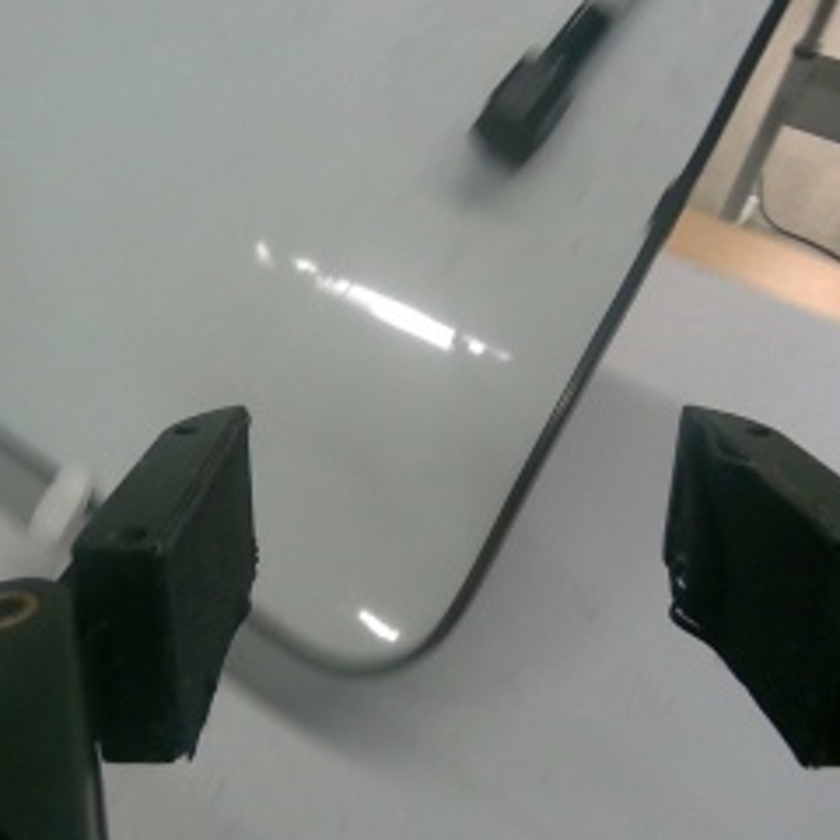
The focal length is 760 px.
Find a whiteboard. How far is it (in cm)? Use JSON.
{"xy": [180, 225], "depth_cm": 23.1}
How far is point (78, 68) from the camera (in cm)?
25.3
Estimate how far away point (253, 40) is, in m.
0.234
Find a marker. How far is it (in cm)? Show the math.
Location: (537, 82)
Edges: (523, 57), (568, 90)
Size in pixels = sqrt((568 - 523)^2 + (90 - 57)^2) = 56 px
Physical size ≈ 1.5 cm
Distance from the camera = focal length * physical size / size in pixels = 760 * 1.5 / 56 = 20.4 cm
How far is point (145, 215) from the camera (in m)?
0.235
